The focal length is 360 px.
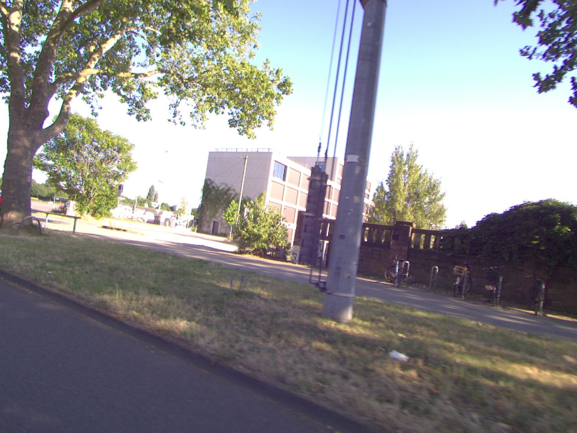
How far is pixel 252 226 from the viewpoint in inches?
675

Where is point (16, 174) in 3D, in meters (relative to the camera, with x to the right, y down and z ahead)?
(-9.69, -1.44, 13.03)

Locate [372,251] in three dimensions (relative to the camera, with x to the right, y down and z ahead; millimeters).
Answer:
(3611, 1448, 15100)

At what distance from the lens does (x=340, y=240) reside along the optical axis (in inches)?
239

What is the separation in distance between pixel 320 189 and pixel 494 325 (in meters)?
4.77

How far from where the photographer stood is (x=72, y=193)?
35237mm

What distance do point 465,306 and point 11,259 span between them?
10.8 metres

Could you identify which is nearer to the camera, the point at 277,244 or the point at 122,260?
the point at 122,260

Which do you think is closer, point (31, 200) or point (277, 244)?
point (31, 200)

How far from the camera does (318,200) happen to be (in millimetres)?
6270

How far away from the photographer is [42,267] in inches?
274

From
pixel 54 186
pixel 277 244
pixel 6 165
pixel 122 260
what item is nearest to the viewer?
pixel 122 260

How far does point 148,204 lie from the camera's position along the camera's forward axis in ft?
185

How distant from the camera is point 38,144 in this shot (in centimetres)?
1374

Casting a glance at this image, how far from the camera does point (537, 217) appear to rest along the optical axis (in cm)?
1181

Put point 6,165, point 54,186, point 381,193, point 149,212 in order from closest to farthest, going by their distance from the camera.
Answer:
point 6,165
point 381,193
point 54,186
point 149,212

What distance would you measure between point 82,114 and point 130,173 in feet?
21.0

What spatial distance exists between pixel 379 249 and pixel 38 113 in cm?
1414

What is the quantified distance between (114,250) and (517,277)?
13533mm

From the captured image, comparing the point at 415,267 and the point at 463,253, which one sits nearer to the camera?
the point at 463,253

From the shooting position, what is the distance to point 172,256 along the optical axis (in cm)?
1206

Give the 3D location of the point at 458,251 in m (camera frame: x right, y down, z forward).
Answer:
(6.48, 1.29, 13.34)

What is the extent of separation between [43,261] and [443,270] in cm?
1263
